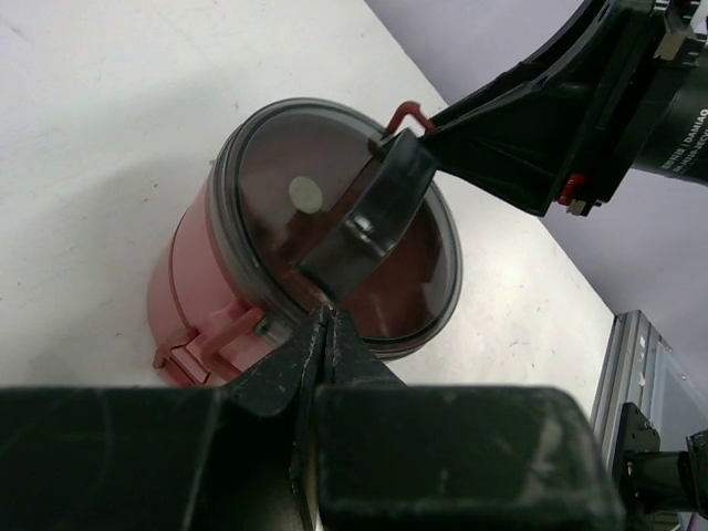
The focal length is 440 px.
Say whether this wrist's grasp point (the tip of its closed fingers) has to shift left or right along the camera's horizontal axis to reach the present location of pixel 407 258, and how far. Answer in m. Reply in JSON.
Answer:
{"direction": "right", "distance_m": 0.038}

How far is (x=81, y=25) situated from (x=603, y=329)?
70.9 centimetres

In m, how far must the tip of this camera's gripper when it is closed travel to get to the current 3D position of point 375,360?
0.054

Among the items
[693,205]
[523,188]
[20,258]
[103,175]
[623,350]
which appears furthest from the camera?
[623,350]

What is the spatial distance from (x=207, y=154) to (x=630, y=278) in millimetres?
655

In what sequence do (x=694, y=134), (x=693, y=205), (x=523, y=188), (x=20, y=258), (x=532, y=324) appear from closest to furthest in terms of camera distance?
(x=694, y=134), (x=523, y=188), (x=20, y=258), (x=532, y=324), (x=693, y=205)

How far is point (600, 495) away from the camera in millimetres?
30

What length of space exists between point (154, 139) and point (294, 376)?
316mm

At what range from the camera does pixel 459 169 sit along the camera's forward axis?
9.44 inches

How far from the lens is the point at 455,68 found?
2.093 ft

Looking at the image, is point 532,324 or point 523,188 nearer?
point 523,188

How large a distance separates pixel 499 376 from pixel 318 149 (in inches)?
13.45

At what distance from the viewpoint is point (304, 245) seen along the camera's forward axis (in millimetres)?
198

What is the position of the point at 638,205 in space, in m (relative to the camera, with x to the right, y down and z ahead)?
(0.417, -0.092, 0.611)

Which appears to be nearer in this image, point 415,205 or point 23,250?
point 415,205

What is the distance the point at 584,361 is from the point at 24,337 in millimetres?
597

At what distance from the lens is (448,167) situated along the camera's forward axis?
24.2cm

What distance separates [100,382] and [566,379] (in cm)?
50.1

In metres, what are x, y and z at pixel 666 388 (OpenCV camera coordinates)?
(0.496, 0.184, 0.664)

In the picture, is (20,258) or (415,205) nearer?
(415,205)

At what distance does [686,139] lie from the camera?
182mm

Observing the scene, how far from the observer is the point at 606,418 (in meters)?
0.542

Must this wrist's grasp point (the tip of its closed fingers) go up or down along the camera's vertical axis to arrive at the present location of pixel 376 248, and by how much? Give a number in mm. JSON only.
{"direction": "up", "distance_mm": 25}

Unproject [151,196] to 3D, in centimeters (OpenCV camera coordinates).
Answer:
(-14.5, -5.5, 32.2)

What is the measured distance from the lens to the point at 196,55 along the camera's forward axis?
398mm

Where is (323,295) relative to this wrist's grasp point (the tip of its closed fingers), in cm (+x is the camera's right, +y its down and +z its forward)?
(-0.4, -0.6, 3.7)

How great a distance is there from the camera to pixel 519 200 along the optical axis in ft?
0.753
